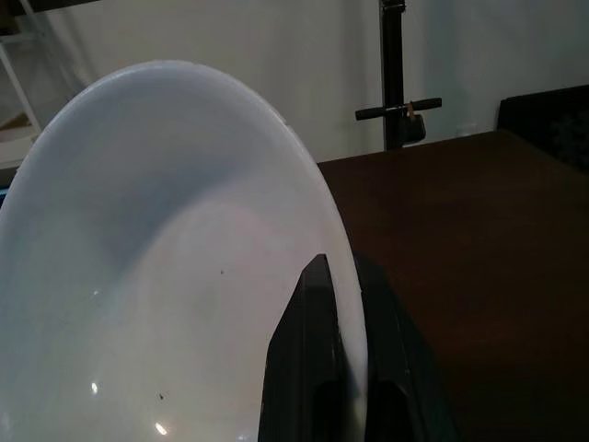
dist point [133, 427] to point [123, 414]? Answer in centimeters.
0.7 cm
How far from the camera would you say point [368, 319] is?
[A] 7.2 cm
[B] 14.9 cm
A
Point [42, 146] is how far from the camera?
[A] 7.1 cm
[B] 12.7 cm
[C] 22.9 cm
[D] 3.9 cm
B
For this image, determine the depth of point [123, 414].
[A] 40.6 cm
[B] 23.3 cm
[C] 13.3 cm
C
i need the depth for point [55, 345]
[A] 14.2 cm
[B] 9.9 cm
A
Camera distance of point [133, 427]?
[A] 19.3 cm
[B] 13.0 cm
B
